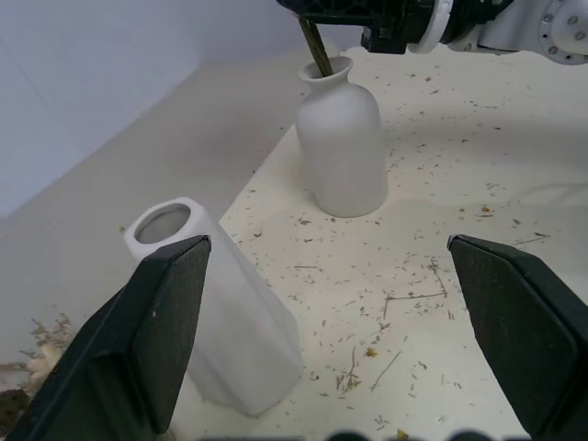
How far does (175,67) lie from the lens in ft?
2.673

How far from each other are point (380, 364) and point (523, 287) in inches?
7.40

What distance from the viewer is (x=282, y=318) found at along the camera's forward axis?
0.234m

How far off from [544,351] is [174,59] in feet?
2.951

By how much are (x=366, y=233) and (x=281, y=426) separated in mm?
176

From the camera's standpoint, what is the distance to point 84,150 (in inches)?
25.72

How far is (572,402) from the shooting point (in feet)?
0.198

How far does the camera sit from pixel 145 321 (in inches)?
2.52

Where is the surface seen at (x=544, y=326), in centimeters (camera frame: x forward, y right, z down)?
(6.5, 4.6, 1.9)

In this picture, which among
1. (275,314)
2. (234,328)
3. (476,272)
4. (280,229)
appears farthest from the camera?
(280,229)

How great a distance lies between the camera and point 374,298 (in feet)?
0.917

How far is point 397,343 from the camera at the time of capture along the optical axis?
248 millimetres

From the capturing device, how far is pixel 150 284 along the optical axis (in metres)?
0.072

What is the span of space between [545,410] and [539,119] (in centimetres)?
42.1

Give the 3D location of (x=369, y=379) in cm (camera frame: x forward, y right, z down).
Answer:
(23.4, 5.0, 10.3)

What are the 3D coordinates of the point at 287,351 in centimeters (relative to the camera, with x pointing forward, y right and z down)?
(22.8, -0.4, 8.1)

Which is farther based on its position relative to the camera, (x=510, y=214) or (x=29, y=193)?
(x=29, y=193)

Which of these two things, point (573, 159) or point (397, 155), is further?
point (397, 155)

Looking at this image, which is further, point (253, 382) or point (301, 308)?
point (301, 308)

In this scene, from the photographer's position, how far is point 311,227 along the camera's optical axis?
0.359 meters

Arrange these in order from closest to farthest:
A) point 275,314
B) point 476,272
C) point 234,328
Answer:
point 476,272 → point 234,328 → point 275,314

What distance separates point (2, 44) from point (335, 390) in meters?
0.652

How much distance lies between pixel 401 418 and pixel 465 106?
0.387 m
